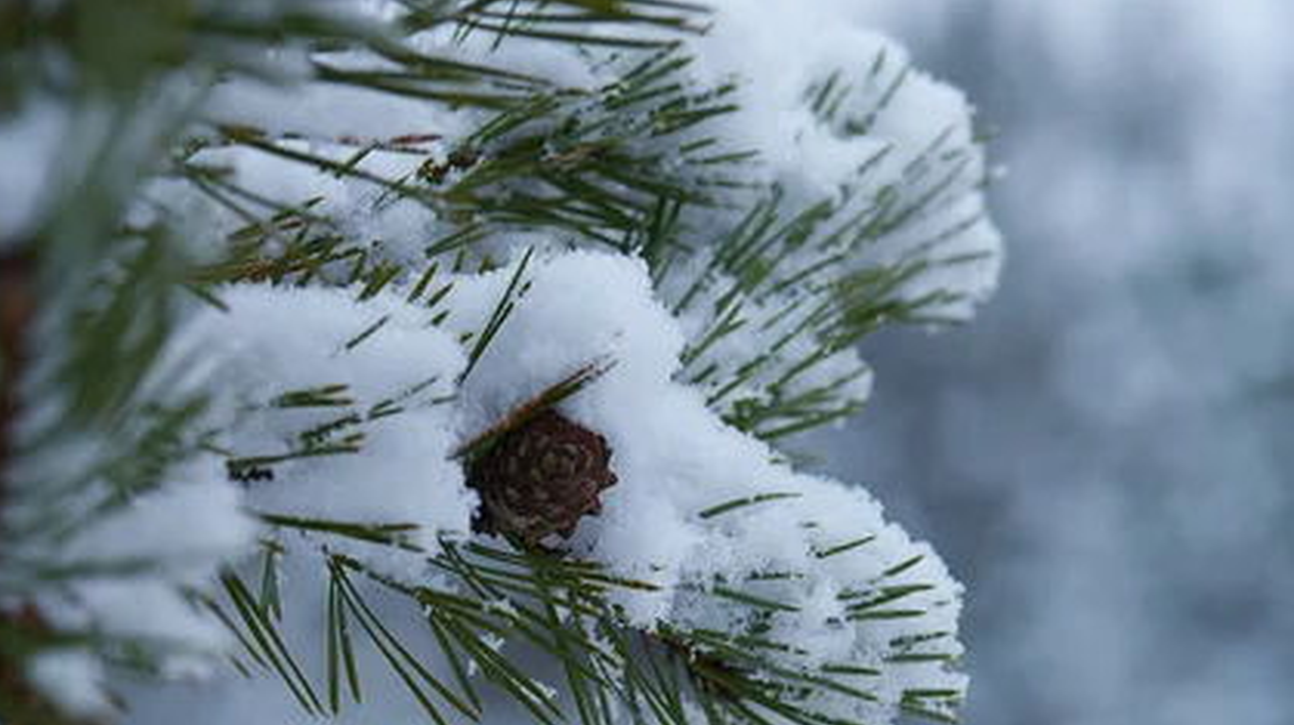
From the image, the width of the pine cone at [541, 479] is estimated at 31 mm.
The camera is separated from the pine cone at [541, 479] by 545 mm.
